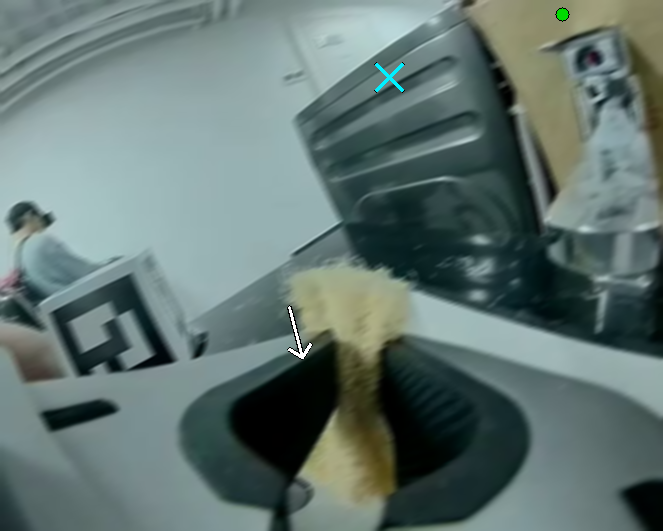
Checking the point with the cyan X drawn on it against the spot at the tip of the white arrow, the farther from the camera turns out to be the point with the cyan X drawn on it.
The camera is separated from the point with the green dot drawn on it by 7.8 cm.
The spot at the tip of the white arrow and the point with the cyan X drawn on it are 45.0 cm apart.
